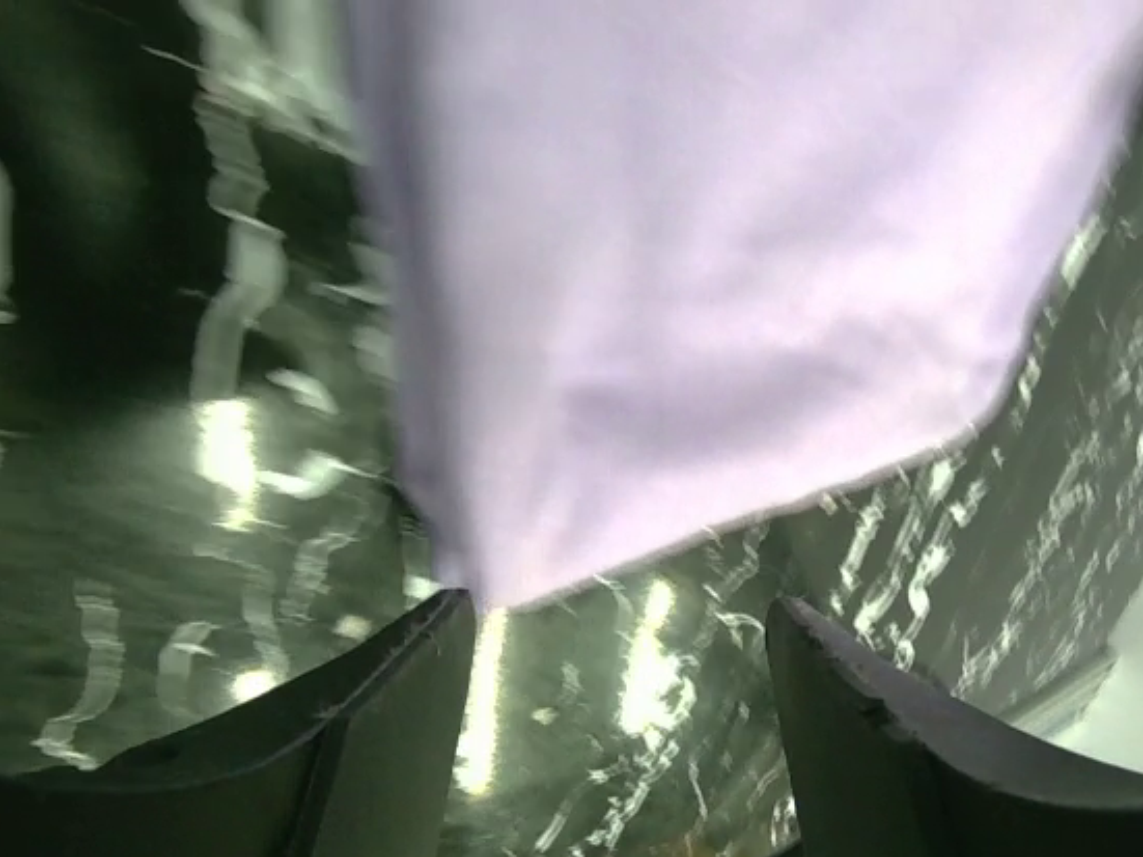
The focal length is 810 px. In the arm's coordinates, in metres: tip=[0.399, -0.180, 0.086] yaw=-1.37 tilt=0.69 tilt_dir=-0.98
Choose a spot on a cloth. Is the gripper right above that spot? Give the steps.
Cloth: pixel (725, 250)
Going straight down, the gripper lands at: (474, 475)
Gap right in the image ≈ 0.067 m
Gap up in the image ≈ 0.040 m
Image right, in the arm's axes = (cos(yaw), sin(yaw)) = (cos(-1.37), sin(-1.37)) = (0.199, -0.980)
Image up, in the arm's axes = (-sin(yaw), cos(yaw)) = (0.980, 0.199)
Move = gap right · image right + gap up · image up = 0.067 · (0.199, -0.980) + 0.040 · (0.980, 0.199) = (0.053, -0.058) m
Target = tip + move = (0.399, -0.180) + (0.053, -0.058) = (0.452, -0.238) m
Length of the move = √(0.053² + (-0.058)²) = 0.079 m
Lined up (within 0.02 m)? 0.079 ≥ 0.02, so no
